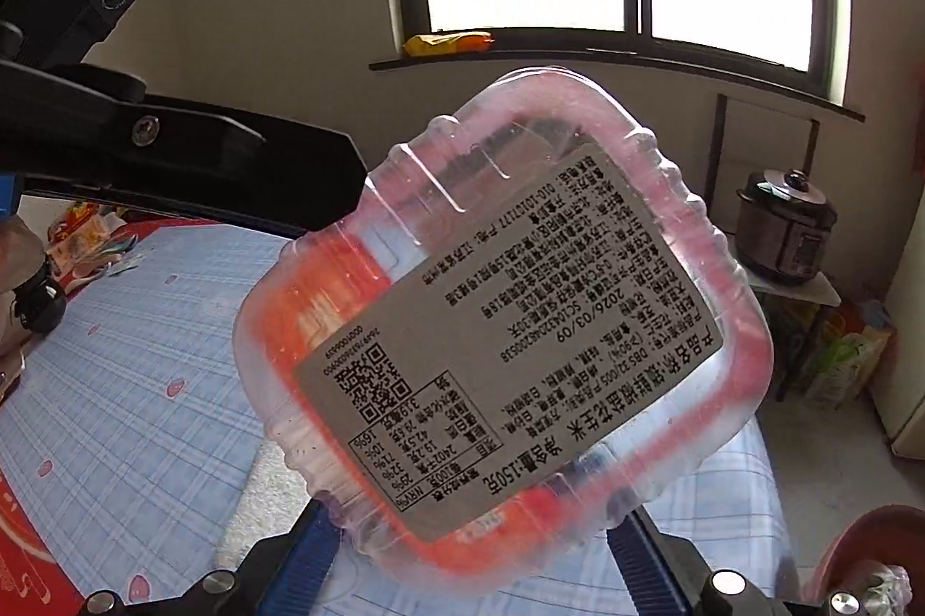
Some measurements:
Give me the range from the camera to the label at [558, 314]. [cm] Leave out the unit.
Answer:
7.7
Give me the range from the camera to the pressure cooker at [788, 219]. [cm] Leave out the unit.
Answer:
82.5
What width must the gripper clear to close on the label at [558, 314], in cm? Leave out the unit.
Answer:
4.6
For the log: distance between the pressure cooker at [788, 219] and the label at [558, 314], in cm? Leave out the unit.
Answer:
112.2
